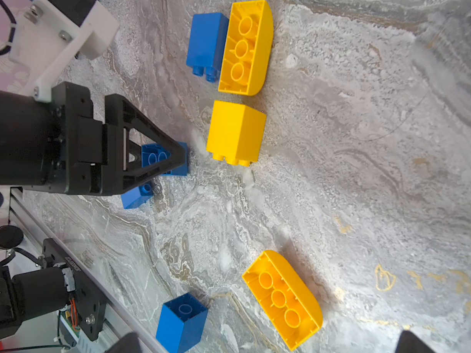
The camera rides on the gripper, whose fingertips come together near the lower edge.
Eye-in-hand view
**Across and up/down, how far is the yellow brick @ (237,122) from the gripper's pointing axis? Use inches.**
left by 0.9 inches, up by 1.9 inches

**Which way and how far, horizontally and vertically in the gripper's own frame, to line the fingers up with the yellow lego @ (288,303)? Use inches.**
right by 0.7 inches, down by 2.5 inches

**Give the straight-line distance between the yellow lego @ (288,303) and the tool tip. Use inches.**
approx. 4.1 inches

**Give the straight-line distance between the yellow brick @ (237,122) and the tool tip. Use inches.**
approx. 5.9 inches

